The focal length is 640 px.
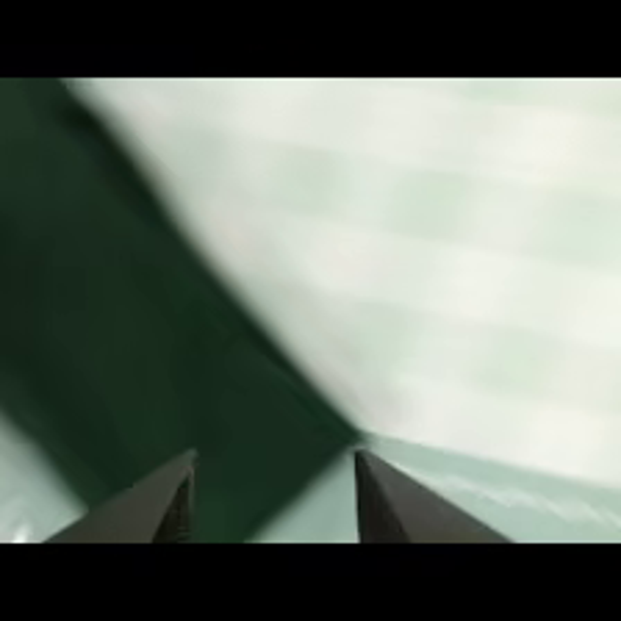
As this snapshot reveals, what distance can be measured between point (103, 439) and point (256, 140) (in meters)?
0.209

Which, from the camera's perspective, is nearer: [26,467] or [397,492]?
[397,492]

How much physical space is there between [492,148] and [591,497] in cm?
19.7

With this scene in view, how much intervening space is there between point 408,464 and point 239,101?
23.8 cm

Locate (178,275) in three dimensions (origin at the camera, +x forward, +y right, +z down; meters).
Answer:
(0.394, -0.056, -0.043)

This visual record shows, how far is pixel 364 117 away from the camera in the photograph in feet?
1.157

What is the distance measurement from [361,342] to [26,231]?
0.220 meters

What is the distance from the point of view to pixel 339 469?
393 mm

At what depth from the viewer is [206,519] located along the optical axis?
409 mm

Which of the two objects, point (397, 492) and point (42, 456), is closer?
point (397, 492)

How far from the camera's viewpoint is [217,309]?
0.394 m

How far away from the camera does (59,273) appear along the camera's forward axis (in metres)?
0.399

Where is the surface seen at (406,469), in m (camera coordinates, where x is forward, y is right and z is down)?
(0.380, 0.082, 0.075)

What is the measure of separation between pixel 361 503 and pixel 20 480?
1.027 feet

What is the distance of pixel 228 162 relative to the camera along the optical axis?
1.269ft

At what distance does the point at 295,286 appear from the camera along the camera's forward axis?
1.268 ft

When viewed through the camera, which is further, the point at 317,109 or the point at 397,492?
the point at 317,109

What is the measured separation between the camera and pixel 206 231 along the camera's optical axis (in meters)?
0.398

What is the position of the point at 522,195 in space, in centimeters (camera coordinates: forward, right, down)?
(33.4, 13.3, -7.9)

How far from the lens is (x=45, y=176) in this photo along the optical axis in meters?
0.401

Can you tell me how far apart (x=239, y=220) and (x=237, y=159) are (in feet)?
0.119
